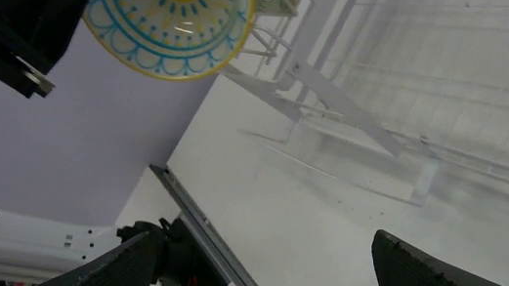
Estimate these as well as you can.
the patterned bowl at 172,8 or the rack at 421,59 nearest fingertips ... The patterned bowl
